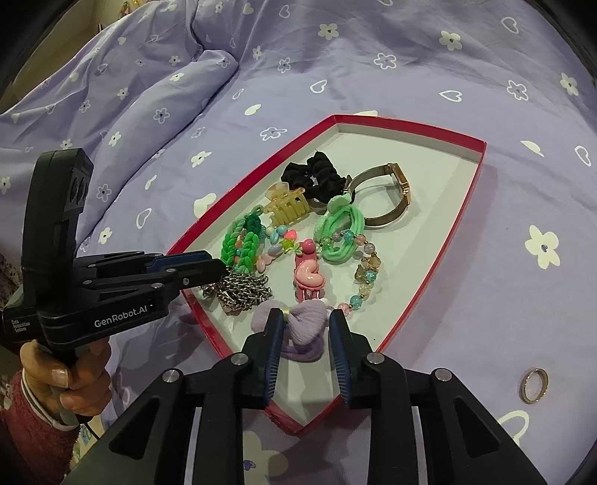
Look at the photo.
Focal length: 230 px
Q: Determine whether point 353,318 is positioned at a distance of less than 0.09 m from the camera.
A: Nope.
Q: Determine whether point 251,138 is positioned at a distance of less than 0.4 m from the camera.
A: Yep.
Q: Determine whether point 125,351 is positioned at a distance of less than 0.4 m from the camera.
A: Yep.
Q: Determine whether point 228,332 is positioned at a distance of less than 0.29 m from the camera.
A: Yep.
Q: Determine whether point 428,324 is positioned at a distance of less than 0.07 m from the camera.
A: Nope.
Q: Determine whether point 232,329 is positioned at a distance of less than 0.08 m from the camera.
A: Nope.
